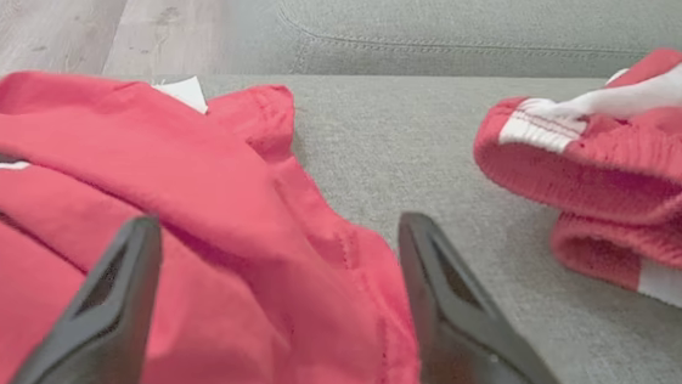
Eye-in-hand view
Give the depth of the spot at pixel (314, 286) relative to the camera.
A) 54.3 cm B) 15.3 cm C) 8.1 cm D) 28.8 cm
B)
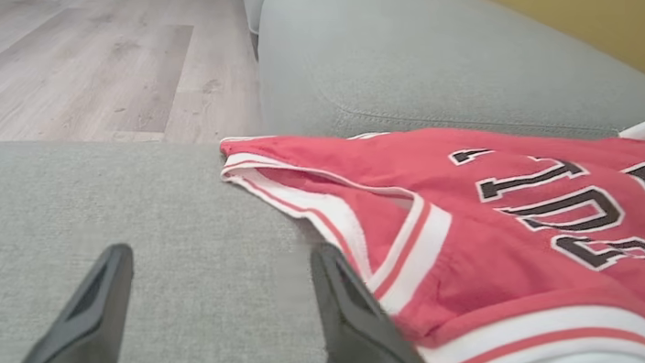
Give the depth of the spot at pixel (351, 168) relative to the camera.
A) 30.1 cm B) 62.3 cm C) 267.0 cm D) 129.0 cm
A)
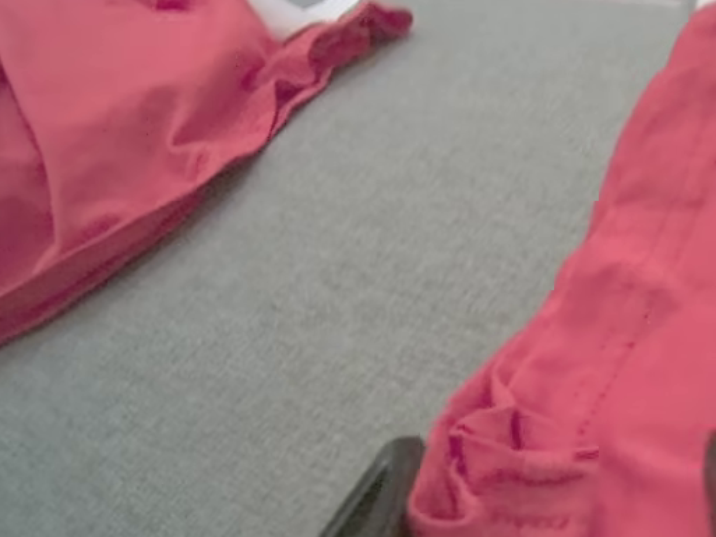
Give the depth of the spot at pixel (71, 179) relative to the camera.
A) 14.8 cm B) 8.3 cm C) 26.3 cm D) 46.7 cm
C)
